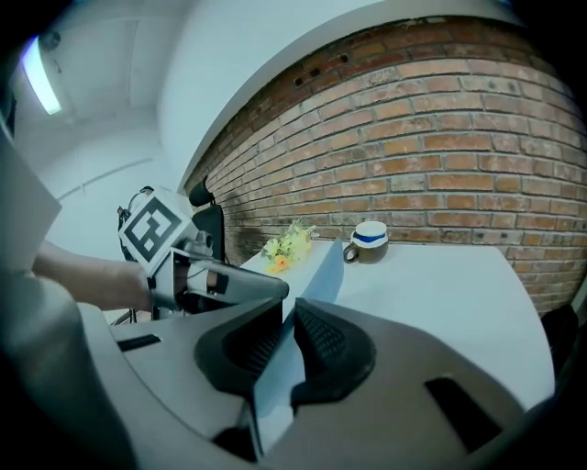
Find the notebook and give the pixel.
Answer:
(321,267)

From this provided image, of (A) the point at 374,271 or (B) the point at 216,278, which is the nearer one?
(B) the point at 216,278

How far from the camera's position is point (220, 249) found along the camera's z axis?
770 mm

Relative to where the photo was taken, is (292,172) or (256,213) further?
(256,213)

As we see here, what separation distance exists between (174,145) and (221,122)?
1105 millimetres

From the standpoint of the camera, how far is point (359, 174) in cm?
44.0

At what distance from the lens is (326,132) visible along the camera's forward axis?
440mm

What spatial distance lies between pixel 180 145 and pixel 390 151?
1673 mm

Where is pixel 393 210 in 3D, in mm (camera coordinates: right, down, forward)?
(351, -69, 417)

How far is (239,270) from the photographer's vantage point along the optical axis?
0.134 metres

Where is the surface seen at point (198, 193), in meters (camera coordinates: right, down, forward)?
(-0.636, -0.256, 0.834)

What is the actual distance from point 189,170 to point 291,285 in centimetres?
161.2

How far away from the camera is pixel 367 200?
46.1 centimetres

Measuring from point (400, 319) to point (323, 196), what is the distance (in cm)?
49.1

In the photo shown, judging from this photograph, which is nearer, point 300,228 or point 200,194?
point 300,228

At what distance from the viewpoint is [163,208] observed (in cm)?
10.8

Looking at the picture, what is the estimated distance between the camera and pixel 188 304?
0.120 meters

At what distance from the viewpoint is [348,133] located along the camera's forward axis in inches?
15.78
